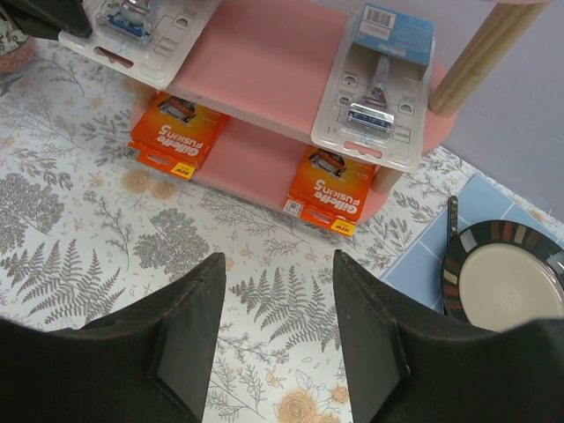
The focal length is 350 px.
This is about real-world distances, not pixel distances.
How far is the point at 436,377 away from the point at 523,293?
0.536m

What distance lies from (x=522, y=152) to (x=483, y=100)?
4.04 inches

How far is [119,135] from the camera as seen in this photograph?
517 millimetres

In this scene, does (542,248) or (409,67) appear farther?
(542,248)

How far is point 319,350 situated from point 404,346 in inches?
15.53

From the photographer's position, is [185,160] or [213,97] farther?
[185,160]

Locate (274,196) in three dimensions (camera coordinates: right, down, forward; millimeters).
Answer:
(-11, -25, 473)

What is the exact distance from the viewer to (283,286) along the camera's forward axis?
45.5 cm

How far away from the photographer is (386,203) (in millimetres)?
525

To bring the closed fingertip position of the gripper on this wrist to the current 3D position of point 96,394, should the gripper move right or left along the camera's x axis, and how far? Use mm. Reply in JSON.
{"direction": "left", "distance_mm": 27}

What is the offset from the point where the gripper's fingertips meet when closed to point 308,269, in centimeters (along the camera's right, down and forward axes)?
(3.7, 5.4, 32.0)

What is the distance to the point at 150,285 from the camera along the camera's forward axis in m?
0.435

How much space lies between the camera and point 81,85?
1.785 feet

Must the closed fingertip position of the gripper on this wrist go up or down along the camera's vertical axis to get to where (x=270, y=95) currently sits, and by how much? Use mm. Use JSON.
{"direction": "up", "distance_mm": 134}

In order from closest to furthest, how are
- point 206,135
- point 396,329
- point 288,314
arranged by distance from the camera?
point 396,329, point 288,314, point 206,135

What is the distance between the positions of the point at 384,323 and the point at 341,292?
0.051 metres

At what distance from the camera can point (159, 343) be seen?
6.9cm

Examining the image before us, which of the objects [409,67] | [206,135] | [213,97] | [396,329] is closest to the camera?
[396,329]

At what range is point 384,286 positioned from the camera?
10.2 cm

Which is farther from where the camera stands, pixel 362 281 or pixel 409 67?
pixel 409 67

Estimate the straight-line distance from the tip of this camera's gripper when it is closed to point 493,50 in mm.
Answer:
256

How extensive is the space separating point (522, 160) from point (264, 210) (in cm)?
40.3

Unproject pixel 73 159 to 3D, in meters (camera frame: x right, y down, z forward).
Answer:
(-0.299, -0.079, 0.491)

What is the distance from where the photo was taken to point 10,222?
0.444m

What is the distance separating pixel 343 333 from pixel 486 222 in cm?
47.1

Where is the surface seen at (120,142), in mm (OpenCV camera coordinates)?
(-241, -109, 512)

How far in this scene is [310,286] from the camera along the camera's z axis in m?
0.459
